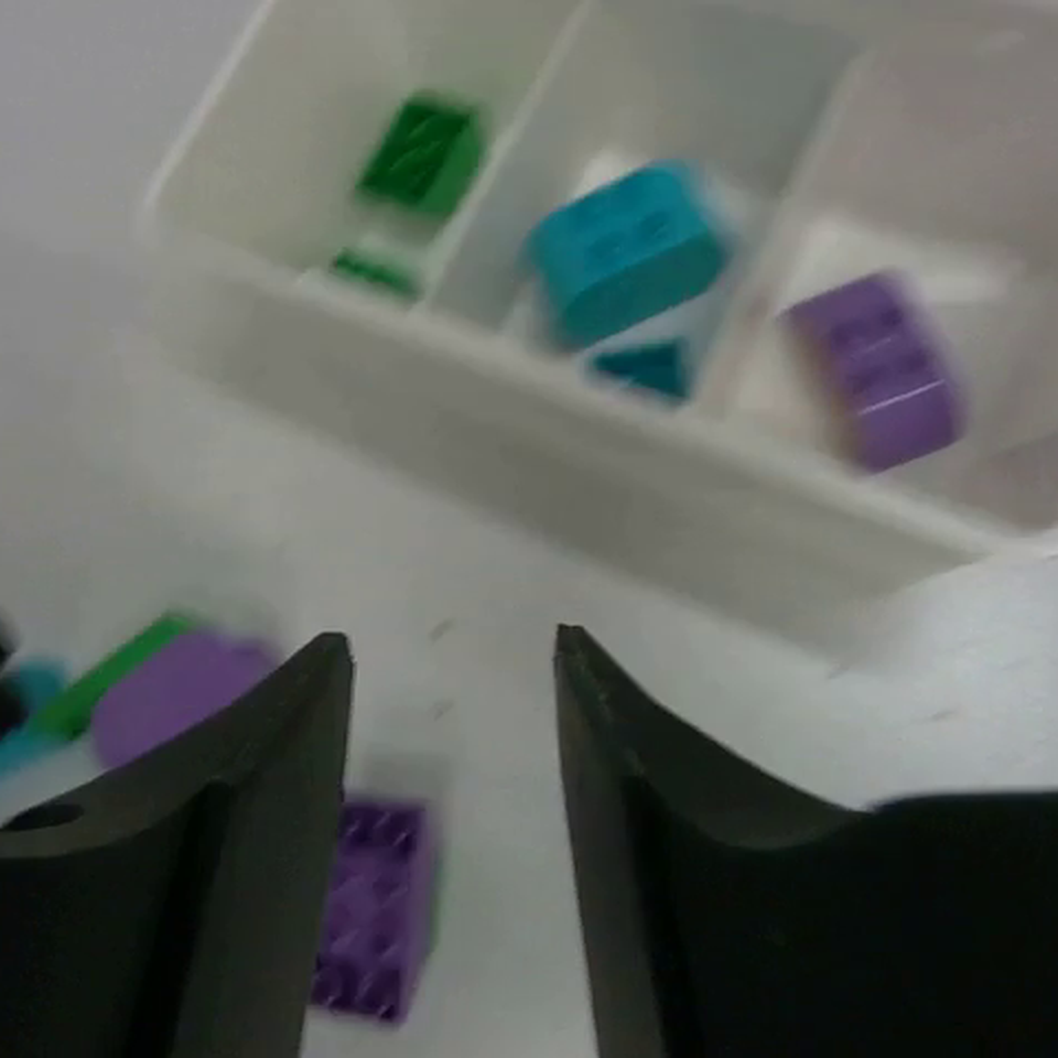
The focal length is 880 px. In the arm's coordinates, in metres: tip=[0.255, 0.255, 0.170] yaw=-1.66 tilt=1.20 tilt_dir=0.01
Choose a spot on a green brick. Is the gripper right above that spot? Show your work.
Green brick: pixel (426, 159)
Where the gripper would land: (577, 729)
Error right in the picture ≈ -0.042 m
Error up in the picture ≈ 0.206 m
Picture right, in the arm's axes = (cos(yaw), sin(yaw)) = (cos(-1.66), sin(-1.66)) = (-0.089, -0.996)
Picture up, in the arm's axes = (-sin(yaw), cos(yaw)) = (0.996, -0.089)
Move = error right * picture right + error up * picture up = -0.042 * (-0.089, -0.996) + 0.206 * (0.996, -0.089) = (0.209, 0.023) m
Goal = tip + move = (0.255, 0.255) + (0.209, 0.023) = (0.464, 0.278) m
Length of the move = sqrt(0.209^2 + 0.023^2) = 0.210 m
Lined up (within 0.02 m)? 0.210 >= 0.02, so no
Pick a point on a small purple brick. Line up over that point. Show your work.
Small purple brick: pixel (878, 347)
Where the gripper would land: (577, 729)
Error right in the picture ≈ 0.103 m
Error up in the picture ≈ 0.108 m
Picture right, in the arm's axes = (cos(yaw), sin(yaw)) = (cos(-1.66), sin(-1.66)) = (-0.089, -0.996)
Picture up, in the arm's axes = (-sin(yaw), cos(yaw)) = (0.996, -0.089)
Move = error right * picture right + error up * picture up = 0.103 * (-0.089, -0.996) + 0.108 * (0.996, -0.089) = (0.098, -0.112) m
Goal = tip + move = (0.255, 0.255) + (0.098, -0.112) = (0.353, 0.143) m
Length of the move = sqrt(0.098^2 + (-0.112)^2) = 0.149 m
Lined up already (within 0.02 m)? 0.149 >= 0.02, so no
